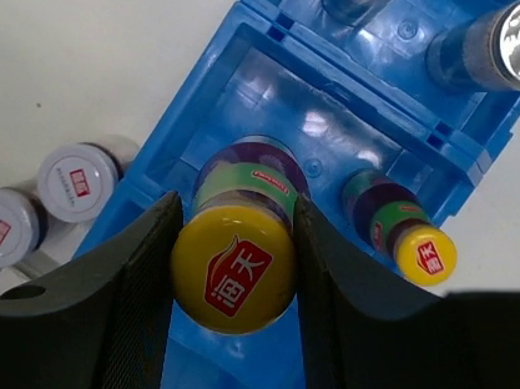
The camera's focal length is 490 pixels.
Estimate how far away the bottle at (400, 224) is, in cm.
31.6
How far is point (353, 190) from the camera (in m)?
0.40
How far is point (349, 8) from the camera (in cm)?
37.8
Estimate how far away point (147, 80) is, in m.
0.46
